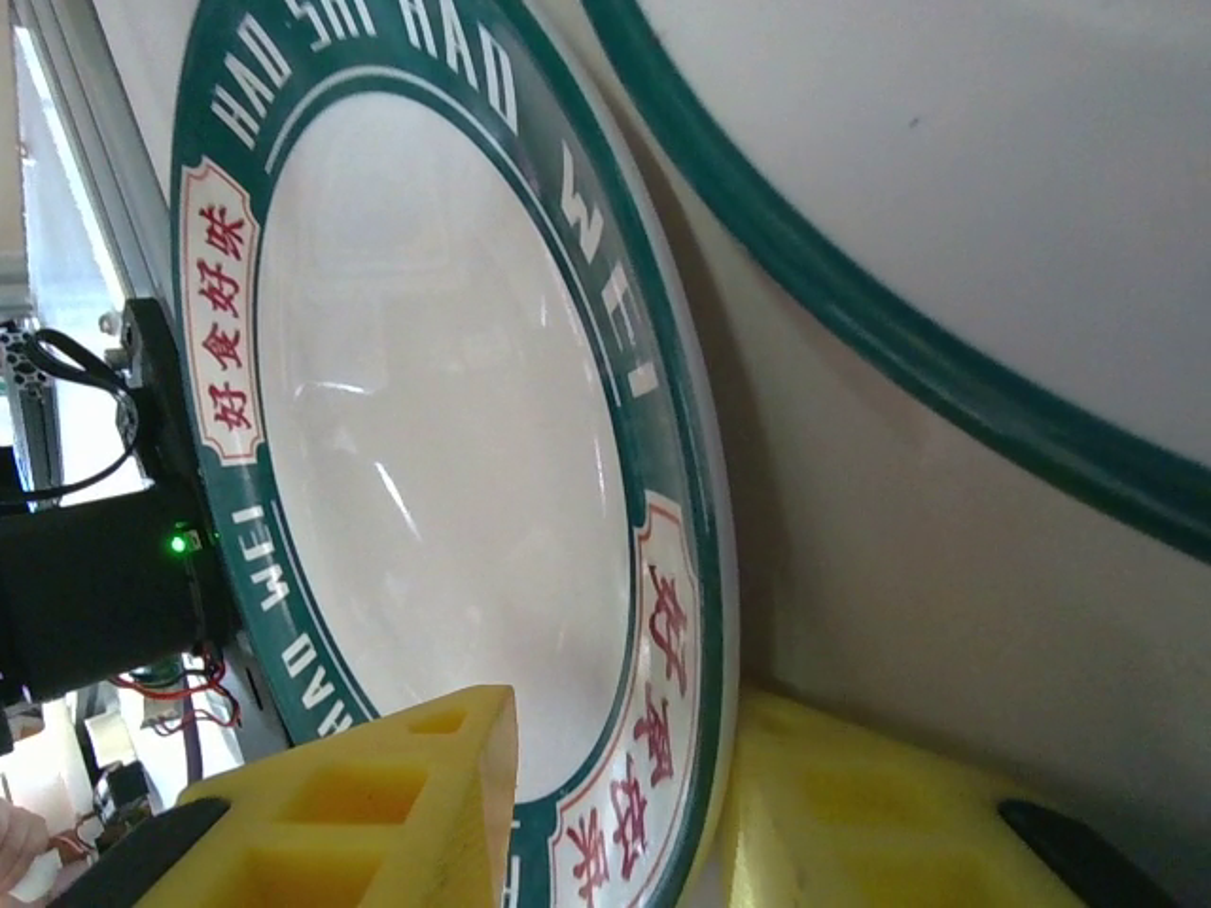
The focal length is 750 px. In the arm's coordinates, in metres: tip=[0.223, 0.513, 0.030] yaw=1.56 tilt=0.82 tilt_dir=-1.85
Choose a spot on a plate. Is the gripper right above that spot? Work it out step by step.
Plate: at (451, 401)
Going straight down, the gripper lands at: (625, 712)
Gap right in the image ≈ -0.042 m
Gap up in the image ≈ 0.034 m
Image right, in the arm's axes = (cos(yaw), sin(yaw)) = (cos(1.56), sin(1.56)) = (0.011, 1.000)
Image up, in the arm's axes = (-sin(yaw), cos(yaw)) = (-1.000, 0.011)
Move = gap right · image right + gap up · image up = -0.042 · (0.011, 1.000) + 0.034 · (-1.000, 0.011) = (-0.034, -0.042) m
Target = tip + move = (0.223, 0.513) + (-0.034, -0.042) = (0.189, 0.471) m
Length of the move = √((-0.034)² + (-0.042)²) = 0.054 m
Lined up (within 0.02 m)? 0.054 ≥ 0.02, so no
